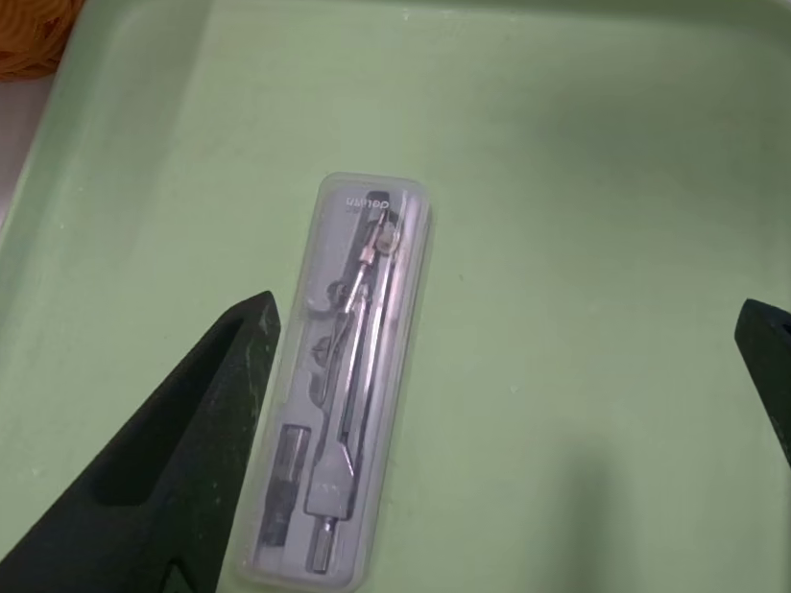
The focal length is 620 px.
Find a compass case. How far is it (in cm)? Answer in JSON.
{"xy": [349, 385], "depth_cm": 18.4}
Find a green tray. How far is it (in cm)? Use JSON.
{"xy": [618, 178], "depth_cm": 20.6}
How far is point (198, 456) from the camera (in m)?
0.082
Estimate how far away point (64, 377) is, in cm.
20.2
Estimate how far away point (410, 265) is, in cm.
19.6
